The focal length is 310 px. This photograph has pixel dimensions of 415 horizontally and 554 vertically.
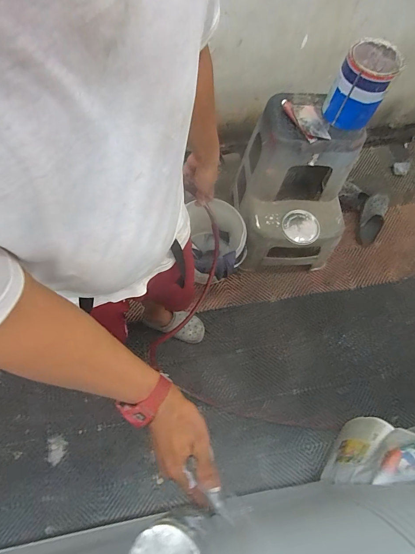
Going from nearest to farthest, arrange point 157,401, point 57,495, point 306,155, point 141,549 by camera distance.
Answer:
1. point 141,549
2. point 157,401
3. point 306,155
4. point 57,495

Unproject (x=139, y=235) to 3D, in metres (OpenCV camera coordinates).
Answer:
(-0.086, -0.053, 0.390)

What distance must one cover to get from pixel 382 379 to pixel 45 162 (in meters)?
1.580

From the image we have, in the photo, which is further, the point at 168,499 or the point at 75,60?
the point at 168,499

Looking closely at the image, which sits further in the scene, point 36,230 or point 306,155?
point 306,155

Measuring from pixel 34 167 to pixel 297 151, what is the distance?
3.276 feet

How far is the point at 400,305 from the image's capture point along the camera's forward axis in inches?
61.14

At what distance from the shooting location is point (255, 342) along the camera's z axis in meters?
1.447

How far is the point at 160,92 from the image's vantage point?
25.8cm

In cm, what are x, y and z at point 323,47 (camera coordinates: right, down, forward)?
(48.0, -94.9, 125.3)

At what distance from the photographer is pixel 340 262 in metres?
1.543

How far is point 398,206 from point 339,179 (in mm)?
671

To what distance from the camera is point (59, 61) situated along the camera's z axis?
18.4 centimetres

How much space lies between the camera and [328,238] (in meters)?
1.241

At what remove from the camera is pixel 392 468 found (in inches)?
34.39

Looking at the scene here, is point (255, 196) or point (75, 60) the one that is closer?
point (75, 60)

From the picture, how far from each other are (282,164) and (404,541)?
1032mm

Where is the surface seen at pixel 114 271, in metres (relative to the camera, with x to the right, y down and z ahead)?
(-0.124, -0.009, 0.415)

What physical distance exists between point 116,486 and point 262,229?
3.626ft

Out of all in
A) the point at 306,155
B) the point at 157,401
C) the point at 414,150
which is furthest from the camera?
the point at 414,150

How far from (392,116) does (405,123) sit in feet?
0.747

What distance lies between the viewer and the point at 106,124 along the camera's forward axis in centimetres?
24.4

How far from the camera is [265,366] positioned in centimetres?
141.3
